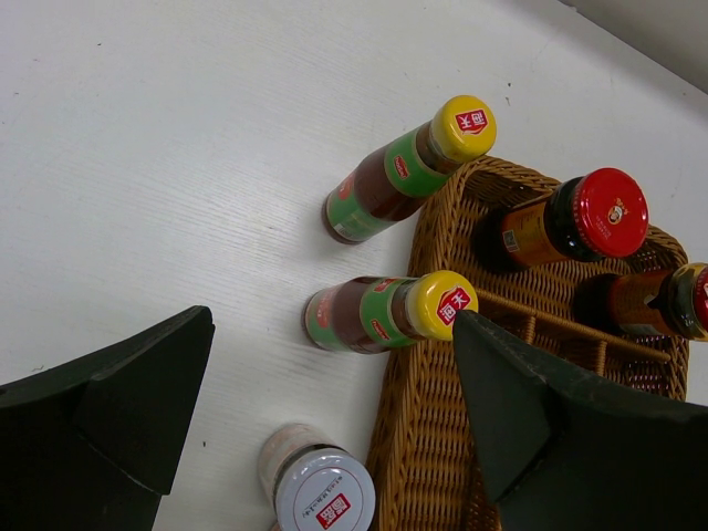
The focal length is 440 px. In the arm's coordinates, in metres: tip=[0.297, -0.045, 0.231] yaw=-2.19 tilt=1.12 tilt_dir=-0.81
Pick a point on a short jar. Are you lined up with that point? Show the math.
Short jar: at (321, 500)
Spot straight below the gripper: (242, 339)
Offset right in the picture ≈ 0.039 m
Offset up in the picture ≈ -0.099 m
Picture right, in the arm's axes = (cos(yaw), sin(yaw)) = (cos(-2.19), sin(-2.19)) = (-0.580, -0.814)
Picture up, in the arm's axes = (-sin(yaw), cos(yaw)) = (0.814, -0.580)
Move = offset right × picture right + offset up × picture up = 0.039 × (-0.580, -0.814) + (-0.099) × (0.814, -0.580) = (-0.103, 0.026) m
Target = tip + move = (0.297, -0.045) + (-0.103, 0.026) = (0.194, -0.019) m
Distance to move = √((-0.103)² + 0.026²) = 0.106 m
Lined up (within 0.02 m)? 0.106 ≥ 0.02, so no
